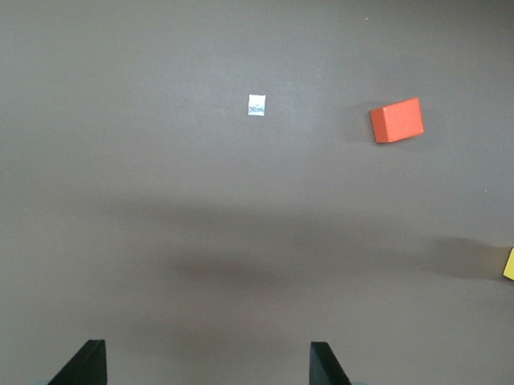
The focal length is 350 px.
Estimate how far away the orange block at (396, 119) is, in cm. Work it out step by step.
True span ≈ 4.8 cm
Opposite edges: (393, 104), (401, 138)
Span in the image = √((401 - 393)² + (138 - 104)²) = 35 px
Depth = focal length · true span / span in the image = 350 · 4.8 / 35 = 48.0 cm
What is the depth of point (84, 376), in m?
0.13
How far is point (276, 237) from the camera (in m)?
0.55
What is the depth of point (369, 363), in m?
0.60
